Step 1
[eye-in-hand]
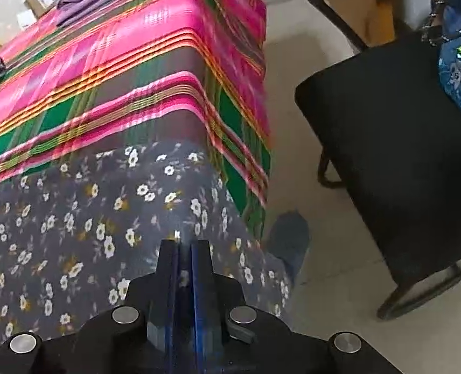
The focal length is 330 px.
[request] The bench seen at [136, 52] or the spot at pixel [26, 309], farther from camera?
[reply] Looks like the bench seen at [136, 52].
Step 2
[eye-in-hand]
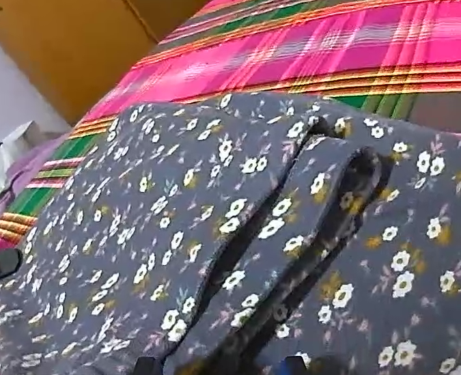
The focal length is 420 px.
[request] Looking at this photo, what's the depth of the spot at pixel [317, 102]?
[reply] About 20.8 cm.
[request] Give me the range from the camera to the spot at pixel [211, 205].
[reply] I'd estimate 17.3 cm.
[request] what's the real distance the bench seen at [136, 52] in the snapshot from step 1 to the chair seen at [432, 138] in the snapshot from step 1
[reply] Somewhere around 42.3 cm.
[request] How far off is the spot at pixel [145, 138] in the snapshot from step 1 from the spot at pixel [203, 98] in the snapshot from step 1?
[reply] 5.3 cm
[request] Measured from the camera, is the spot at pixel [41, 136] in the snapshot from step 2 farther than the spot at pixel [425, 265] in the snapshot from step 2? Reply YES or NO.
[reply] YES
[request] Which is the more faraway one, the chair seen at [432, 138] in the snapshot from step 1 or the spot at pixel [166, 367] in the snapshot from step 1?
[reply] the chair seen at [432, 138] in the snapshot from step 1
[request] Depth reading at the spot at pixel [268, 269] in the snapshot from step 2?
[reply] The depth is 14.0 cm.
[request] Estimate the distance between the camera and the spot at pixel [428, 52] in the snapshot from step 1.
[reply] The camera is 51.9 cm from the spot at pixel [428, 52] in the snapshot from step 1.
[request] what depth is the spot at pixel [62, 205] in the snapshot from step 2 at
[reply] Maybe 26.7 cm.
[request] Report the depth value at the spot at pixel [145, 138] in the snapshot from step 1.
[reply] Somewhere near 18.8 cm.
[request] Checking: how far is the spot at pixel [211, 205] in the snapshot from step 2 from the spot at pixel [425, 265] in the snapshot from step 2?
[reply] Estimated: 8.7 cm.
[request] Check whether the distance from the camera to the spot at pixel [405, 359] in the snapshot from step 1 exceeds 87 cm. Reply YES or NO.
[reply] NO
